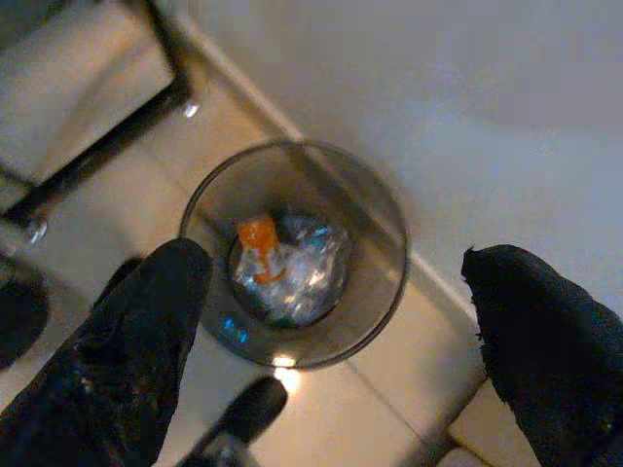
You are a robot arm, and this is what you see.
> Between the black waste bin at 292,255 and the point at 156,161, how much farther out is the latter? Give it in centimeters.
9.1
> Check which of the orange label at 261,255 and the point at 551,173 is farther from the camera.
orange label at 261,255
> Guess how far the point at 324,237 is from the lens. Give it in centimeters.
58.6
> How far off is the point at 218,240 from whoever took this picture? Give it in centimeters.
61.7
